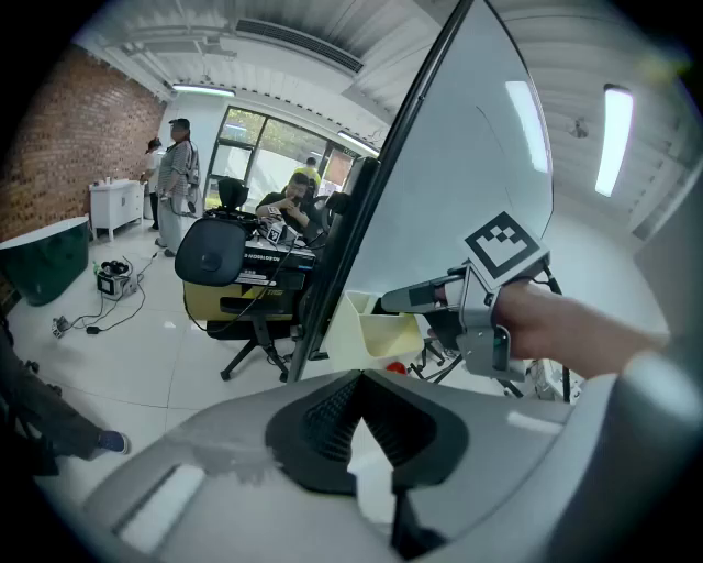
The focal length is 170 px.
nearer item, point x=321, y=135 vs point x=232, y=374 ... point x=232, y=374
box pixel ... x=379, y=327
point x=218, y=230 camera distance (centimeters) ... 48.2
